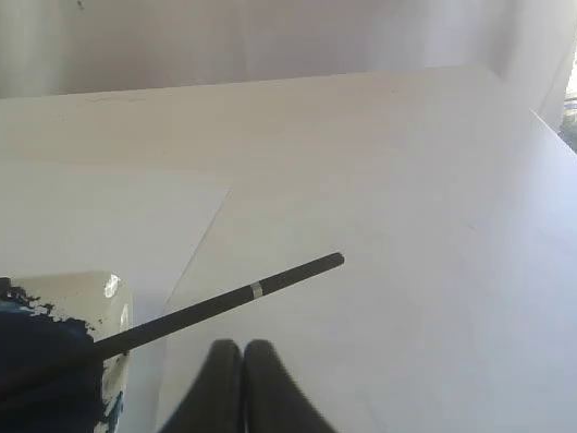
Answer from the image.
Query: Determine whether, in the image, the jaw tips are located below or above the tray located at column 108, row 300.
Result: below
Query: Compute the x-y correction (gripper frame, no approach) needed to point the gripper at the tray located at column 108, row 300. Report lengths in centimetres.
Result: 8.2 to the left; 9.1 down
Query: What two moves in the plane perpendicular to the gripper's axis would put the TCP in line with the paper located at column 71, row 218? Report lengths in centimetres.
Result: 13.9 to the left; 7.6 down
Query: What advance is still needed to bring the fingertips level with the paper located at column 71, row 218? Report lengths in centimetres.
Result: 35.0
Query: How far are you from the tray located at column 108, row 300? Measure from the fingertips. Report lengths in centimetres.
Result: 25.5
